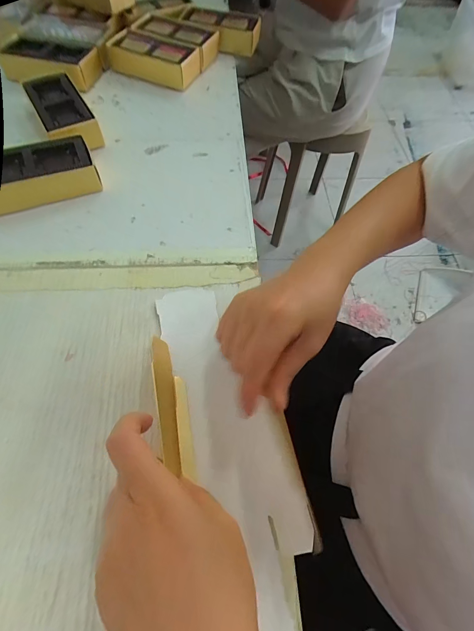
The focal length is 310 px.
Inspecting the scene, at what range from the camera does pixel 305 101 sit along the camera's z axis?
760mm

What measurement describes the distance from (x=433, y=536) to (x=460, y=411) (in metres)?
0.088

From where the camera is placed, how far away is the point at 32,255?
29.8 centimetres

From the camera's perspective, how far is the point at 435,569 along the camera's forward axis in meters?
0.212

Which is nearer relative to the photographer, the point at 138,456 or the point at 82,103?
the point at 138,456

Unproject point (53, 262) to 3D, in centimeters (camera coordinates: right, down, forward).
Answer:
(-17.2, -5.0, 29.6)

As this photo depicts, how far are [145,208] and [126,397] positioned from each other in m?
0.198

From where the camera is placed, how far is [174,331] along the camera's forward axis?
26.7cm

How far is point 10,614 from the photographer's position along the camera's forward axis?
0.182 meters

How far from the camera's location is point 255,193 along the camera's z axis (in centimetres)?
143.1

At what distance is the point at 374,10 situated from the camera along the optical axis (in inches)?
24.89

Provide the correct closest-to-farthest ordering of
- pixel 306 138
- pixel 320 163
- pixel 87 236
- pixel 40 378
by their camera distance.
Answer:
pixel 40 378, pixel 87 236, pixel 306 138, pixel 320 163

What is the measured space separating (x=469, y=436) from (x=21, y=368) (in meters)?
0.323

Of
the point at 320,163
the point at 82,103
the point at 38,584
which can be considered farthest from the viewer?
the point at 320,163

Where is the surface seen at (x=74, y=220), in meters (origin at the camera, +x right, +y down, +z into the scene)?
(-0.166, -0.097, 0.321)

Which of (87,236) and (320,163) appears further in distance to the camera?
(320,163)

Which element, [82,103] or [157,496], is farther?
[82,103]

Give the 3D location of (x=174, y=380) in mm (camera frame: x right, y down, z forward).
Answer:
(-49, 51, 248)

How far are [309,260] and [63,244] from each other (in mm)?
234

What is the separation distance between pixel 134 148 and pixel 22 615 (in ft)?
1.386

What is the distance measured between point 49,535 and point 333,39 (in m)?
0.934

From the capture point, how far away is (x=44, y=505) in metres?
0.208

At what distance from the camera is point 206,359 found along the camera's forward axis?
259 millimetres
